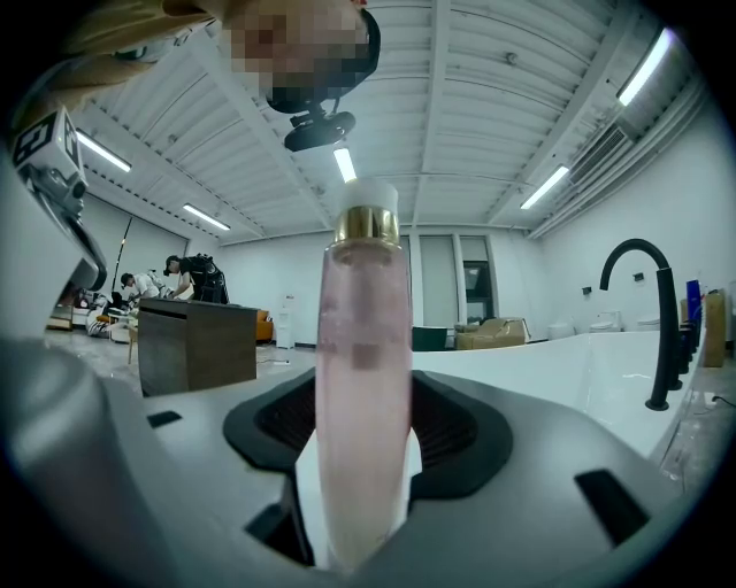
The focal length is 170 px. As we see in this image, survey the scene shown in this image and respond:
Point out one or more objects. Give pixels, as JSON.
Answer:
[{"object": "black faucet", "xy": [666, 316]}, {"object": "bottle", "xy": [366, 380]}]

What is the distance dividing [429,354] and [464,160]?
2.734 m

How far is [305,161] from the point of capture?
6.935ft

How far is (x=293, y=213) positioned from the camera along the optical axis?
3449mm

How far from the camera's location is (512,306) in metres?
3.085

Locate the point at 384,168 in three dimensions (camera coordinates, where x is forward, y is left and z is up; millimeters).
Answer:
(2310, -245, 1836)

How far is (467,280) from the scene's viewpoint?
11.567 ft

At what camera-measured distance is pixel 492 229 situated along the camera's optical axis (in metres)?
3.444

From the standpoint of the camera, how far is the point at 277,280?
3.991m

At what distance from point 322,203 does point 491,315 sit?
4271 mm

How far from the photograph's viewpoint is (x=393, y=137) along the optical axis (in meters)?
1.762

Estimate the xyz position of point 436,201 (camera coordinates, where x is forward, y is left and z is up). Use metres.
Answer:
(3.001, -1.305, 1.687)

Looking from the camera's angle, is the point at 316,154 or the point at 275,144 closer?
the point at 275,144

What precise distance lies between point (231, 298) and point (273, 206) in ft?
9.516

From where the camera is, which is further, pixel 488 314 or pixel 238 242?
pixel 238 242

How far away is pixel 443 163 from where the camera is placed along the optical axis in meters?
2.111

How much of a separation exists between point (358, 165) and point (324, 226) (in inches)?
71.63

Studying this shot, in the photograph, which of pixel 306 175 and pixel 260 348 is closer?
pixel 306 175
